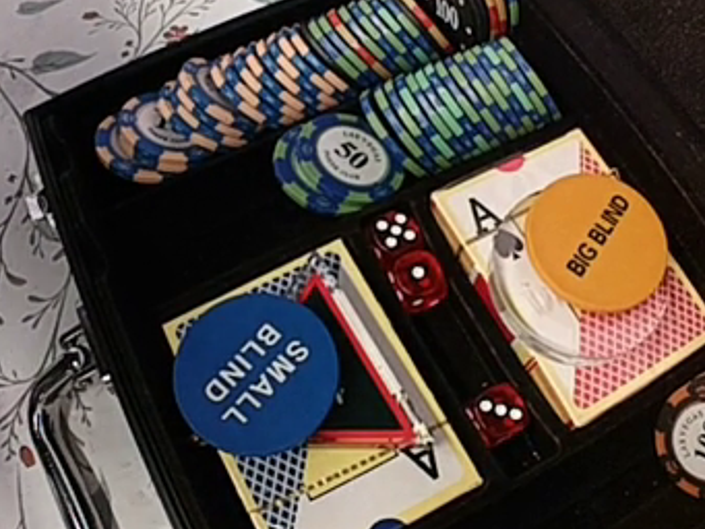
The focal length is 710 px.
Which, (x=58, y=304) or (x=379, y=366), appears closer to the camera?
(x=379, y=366)

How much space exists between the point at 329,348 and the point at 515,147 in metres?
0.102

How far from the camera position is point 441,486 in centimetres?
19.5

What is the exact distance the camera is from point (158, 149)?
9.38 inches

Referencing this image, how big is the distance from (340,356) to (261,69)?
0.108m

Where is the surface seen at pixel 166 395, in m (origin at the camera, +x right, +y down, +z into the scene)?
(-0.055, 0.039, 0.200)

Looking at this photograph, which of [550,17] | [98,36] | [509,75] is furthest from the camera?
[98,36]

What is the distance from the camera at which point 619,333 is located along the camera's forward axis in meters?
0.209

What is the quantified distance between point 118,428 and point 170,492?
50 mm

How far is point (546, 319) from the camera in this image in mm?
211

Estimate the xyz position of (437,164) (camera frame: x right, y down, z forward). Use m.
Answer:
(0.029, -0.034, 0.239)

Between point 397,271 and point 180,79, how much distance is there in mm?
102

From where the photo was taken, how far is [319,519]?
0.192 meters

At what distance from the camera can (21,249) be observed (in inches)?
10.19

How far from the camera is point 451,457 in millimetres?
198

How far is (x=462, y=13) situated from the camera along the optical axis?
0.260m

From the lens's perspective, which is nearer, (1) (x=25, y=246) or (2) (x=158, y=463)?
(2) (x=158, y=463)

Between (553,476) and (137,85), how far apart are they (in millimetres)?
205

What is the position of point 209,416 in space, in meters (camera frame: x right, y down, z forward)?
(-0.040, 0.042, 0.191)

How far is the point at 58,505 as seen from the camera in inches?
8.25

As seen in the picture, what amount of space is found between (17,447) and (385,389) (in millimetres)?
134

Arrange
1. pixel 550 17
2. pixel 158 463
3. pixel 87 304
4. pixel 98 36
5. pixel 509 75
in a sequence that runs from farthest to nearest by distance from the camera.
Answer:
pixel 98 36
pixel 550 17
pixel 509 75
pixel 87 304
pixel 158 463

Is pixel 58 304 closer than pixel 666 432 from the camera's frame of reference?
No
